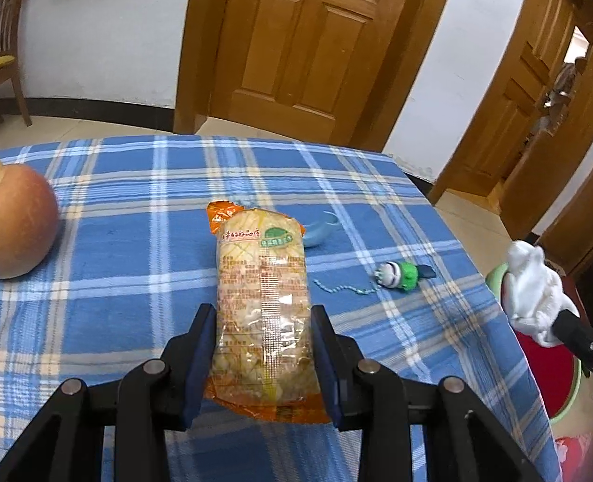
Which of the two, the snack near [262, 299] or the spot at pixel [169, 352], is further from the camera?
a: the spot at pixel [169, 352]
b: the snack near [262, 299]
b
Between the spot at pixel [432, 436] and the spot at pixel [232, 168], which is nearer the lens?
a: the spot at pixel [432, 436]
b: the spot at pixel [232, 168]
a
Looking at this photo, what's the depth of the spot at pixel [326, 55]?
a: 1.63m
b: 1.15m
b
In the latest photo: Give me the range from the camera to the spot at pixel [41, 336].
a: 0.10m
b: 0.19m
a
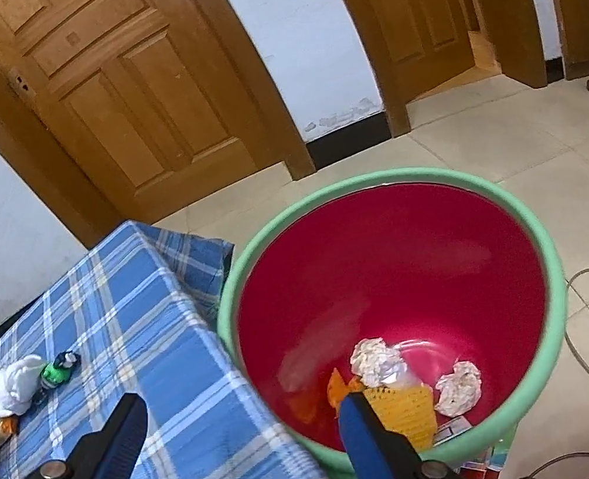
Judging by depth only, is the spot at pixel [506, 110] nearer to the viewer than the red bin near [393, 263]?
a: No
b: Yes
a
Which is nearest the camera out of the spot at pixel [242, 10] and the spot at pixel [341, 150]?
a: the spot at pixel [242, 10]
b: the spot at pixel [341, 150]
a
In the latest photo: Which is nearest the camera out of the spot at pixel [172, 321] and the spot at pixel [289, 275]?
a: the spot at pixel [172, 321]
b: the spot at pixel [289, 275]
a
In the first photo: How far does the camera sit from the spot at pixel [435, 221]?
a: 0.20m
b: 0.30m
b
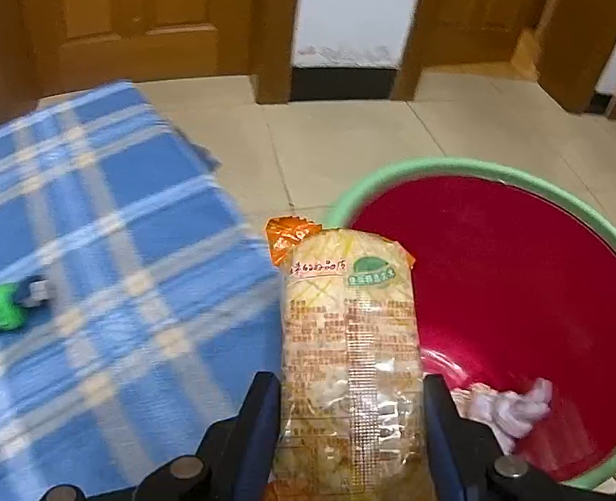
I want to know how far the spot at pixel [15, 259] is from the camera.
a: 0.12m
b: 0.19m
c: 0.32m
b
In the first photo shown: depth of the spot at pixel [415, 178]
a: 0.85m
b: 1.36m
b
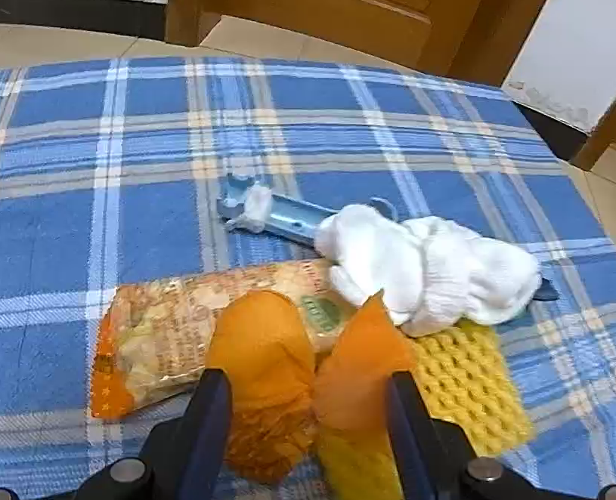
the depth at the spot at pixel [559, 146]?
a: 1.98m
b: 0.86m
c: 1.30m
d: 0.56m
c
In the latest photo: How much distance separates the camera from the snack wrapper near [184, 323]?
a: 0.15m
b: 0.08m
a
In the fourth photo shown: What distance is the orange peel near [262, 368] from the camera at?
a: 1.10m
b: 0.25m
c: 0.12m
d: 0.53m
c
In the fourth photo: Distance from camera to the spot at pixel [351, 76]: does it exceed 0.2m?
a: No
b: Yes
b
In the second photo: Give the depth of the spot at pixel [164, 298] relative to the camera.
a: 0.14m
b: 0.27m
b
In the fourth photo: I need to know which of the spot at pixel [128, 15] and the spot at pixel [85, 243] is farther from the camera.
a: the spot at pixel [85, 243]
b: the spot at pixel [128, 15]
b
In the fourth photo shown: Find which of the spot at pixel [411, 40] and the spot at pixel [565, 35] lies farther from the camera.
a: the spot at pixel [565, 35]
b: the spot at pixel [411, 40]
b
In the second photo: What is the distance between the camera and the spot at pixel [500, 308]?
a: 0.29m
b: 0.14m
a
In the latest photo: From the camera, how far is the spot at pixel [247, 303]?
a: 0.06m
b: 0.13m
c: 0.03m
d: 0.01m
b
